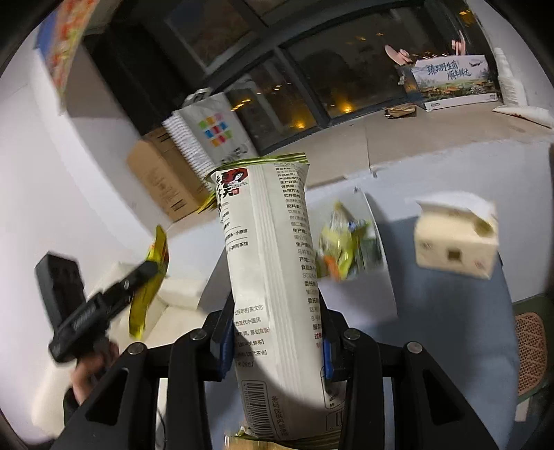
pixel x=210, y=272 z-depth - 0.85 meters.
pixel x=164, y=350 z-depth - 0.07 meters.
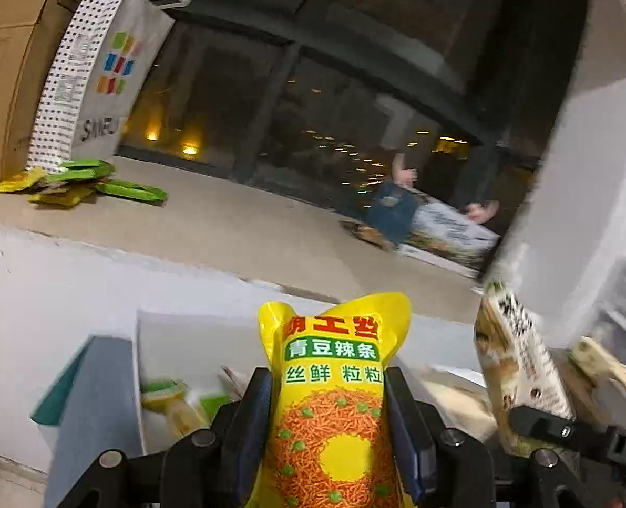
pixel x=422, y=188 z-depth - 1.02 meters.
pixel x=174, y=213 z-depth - 0.49 meters.
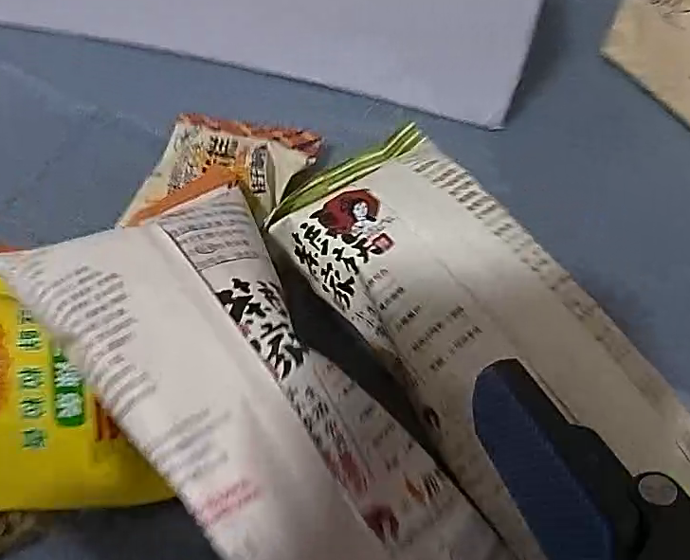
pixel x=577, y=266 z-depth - 0.21 meters.
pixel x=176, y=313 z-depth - 0.12 meters.
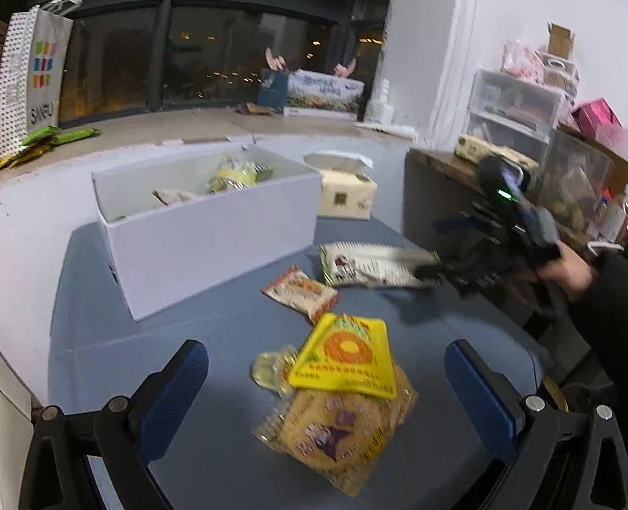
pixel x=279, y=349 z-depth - 0.28 meters.
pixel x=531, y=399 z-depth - 0.06 meters.
